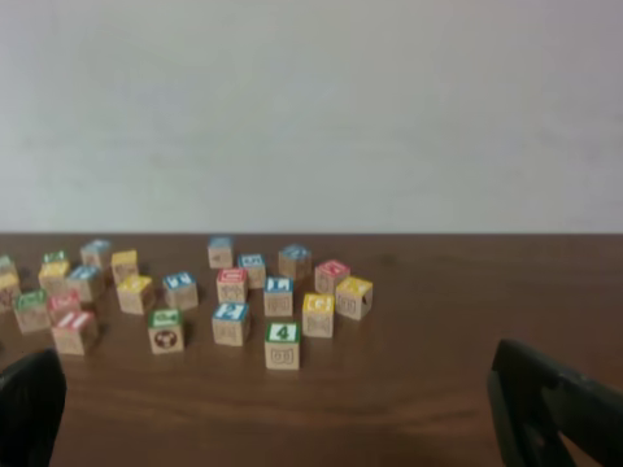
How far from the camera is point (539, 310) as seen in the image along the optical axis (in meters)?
0.47

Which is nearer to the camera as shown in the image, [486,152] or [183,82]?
[183,82]

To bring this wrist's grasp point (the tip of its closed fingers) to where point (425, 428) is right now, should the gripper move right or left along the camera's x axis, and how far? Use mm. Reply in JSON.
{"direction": "right", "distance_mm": 96}

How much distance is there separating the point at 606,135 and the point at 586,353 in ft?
1.09

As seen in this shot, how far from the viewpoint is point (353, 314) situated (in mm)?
451

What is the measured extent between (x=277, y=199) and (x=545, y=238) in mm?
389

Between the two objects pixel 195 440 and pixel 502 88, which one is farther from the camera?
pixel 502 88

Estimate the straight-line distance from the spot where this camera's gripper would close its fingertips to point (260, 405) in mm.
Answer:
273

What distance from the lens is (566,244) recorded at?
0.62 metres

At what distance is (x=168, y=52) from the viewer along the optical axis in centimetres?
53.6

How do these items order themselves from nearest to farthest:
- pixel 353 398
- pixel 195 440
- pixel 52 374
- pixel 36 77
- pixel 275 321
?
1. pixel 52 374
2. pixel 195 440
3. pixel 353 398
4. pixel 275 321
5. pixel 36 77

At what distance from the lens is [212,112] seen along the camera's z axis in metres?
0.57

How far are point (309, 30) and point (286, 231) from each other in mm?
280

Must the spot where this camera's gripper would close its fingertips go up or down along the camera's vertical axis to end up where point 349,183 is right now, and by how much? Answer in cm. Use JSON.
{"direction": "up", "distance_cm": 10.6}

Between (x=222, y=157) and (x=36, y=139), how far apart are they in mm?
278

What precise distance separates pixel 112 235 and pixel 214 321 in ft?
1.09

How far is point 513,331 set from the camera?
0.44 metres

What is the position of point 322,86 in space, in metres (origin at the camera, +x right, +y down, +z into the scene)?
(0.014, -0.195, 0.560)

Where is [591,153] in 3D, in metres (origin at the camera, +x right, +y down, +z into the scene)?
(0.375, -0.108, 0.605)

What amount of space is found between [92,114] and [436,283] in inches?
20.24

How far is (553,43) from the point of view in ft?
1.79

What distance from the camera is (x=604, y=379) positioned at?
38.3cm

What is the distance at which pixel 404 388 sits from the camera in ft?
1.20

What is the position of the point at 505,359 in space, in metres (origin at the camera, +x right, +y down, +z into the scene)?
(0.041, 0.027, 0.094)

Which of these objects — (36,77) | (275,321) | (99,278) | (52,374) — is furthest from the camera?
(36,77)

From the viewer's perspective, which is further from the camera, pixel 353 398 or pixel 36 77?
pixel 36 77

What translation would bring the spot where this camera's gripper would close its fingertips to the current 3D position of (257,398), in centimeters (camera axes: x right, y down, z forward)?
(-3.5, 10.4, 25.5)
